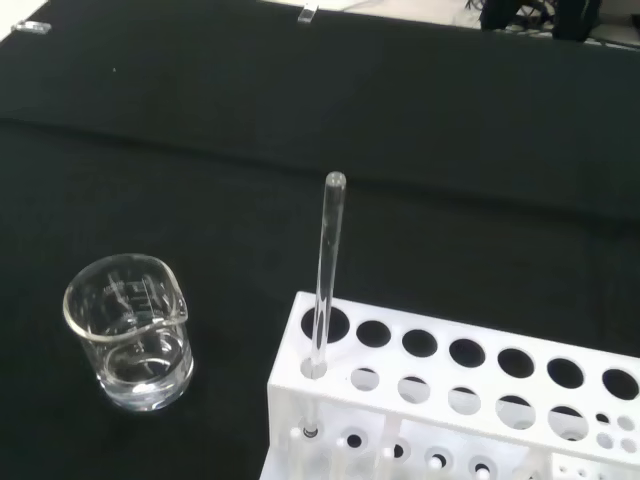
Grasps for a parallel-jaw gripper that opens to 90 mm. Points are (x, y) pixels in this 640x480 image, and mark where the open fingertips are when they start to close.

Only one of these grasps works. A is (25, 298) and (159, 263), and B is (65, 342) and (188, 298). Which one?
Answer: B

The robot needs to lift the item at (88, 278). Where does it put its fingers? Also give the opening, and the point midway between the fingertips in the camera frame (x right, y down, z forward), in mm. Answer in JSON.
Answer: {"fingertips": [[58, 347], [197, 298]], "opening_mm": 90, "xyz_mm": [-125, 53, 399]}

